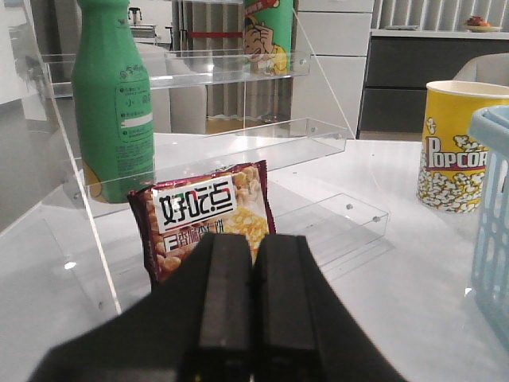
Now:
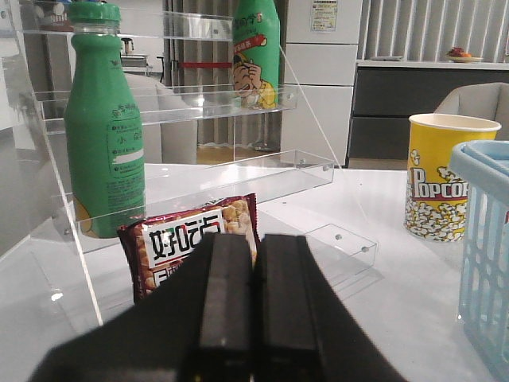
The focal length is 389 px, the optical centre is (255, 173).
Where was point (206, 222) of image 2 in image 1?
[216, 188]
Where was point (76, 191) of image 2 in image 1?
[85, 155]
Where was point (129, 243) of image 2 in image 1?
[139, 208]
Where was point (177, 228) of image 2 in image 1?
[187, 193]
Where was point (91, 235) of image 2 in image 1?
[100, 200]
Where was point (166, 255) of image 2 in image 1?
[176, 220]
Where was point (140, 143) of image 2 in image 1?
[148, 107]
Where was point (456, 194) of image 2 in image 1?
[472, 164]
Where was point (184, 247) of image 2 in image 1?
[194, 212]
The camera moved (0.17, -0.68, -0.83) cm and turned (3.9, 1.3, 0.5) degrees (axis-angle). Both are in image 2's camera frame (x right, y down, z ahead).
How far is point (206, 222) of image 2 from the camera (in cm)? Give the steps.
Match in image 1: (216, 188)
Lens distortion: small
Corrected for the turn = (216, 188) rotated by (-3.9, -1.3, -0.5) degrees = (207, 215)
Shift in y = 215 - 222 = -7 px, too small to triangulate
Depth: about 36.7 cm
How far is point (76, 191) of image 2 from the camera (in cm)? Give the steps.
Match in image 1: (85, 155)
Lens distortion: small
Corrected for the turn = (85, 155) rotated by (-3.9, -1.3, -0.5) degrees = (74, 183)
Shift in y = 183 - 191 = -8 px, too small to triangulate
Depth: about 35.8 cm
